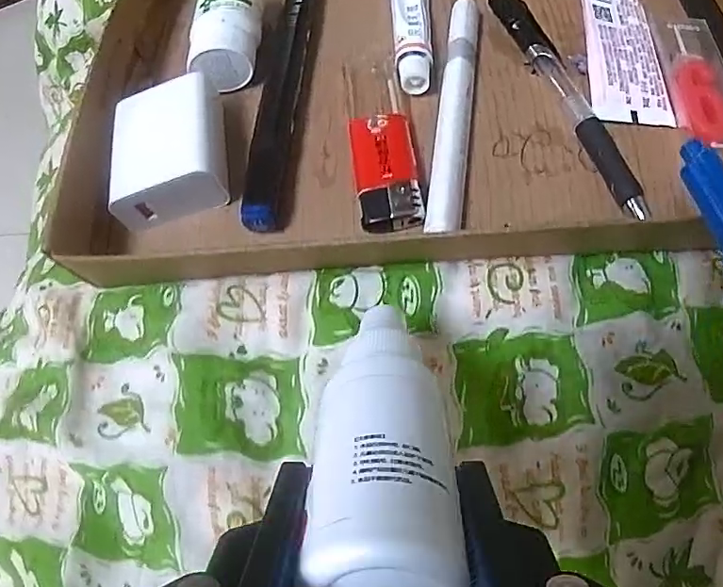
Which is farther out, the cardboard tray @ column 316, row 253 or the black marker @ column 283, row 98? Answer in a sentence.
That would be the black marker.
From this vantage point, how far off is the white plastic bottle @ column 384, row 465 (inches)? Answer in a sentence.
It's 3.8 in away.
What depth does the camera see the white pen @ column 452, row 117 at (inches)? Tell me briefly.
Somewhere near 8.5 in.
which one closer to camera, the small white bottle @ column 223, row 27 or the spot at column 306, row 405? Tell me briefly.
The spot at column 306, row 405, I think.
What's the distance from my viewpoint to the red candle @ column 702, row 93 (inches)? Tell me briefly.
Depth: 8.1 in.
